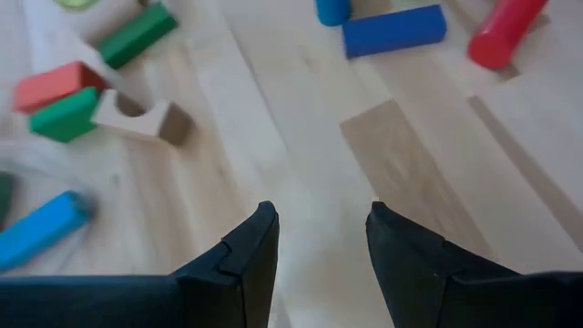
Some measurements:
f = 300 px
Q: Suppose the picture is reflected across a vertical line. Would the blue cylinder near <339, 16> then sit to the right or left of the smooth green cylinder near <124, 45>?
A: left
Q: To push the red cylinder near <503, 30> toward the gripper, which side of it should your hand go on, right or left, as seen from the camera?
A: right
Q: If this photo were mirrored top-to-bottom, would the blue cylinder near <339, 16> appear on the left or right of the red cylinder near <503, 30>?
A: left
